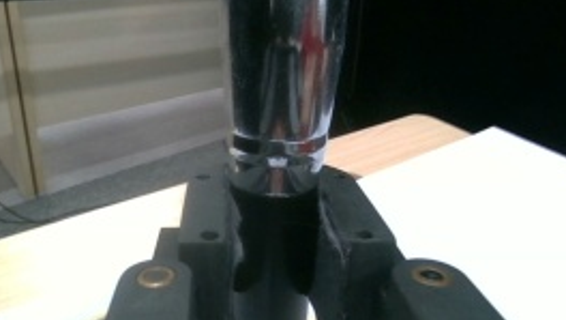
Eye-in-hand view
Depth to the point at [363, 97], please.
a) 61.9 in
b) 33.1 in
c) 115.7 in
a) 61.9 in

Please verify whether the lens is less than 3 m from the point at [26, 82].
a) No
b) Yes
b) Yes

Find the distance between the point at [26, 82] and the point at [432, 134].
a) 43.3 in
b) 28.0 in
a) 43.3 in

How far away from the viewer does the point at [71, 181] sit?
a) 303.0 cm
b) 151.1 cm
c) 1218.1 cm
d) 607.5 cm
b) 151.1 cm

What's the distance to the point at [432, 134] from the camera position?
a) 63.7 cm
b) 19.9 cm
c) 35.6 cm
a) 63.7 cm

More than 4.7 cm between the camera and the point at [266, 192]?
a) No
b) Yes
b) Yes

